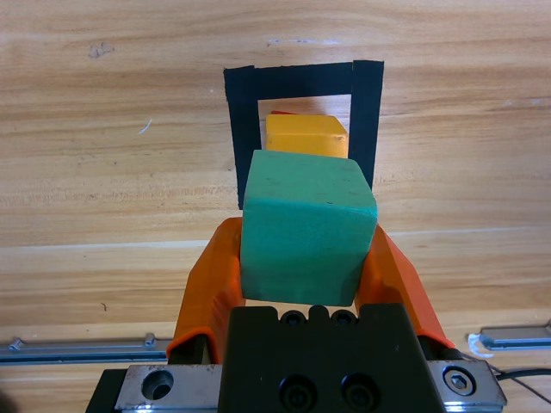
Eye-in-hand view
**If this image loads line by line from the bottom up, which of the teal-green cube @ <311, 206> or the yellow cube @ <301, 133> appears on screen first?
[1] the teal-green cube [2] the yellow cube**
[1] the teal-green cube

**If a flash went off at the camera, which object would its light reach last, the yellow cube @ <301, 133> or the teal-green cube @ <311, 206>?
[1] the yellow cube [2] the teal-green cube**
[1] the yellow cube

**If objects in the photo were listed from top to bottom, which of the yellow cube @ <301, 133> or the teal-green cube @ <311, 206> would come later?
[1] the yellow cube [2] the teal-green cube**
[2] the teal-green cube

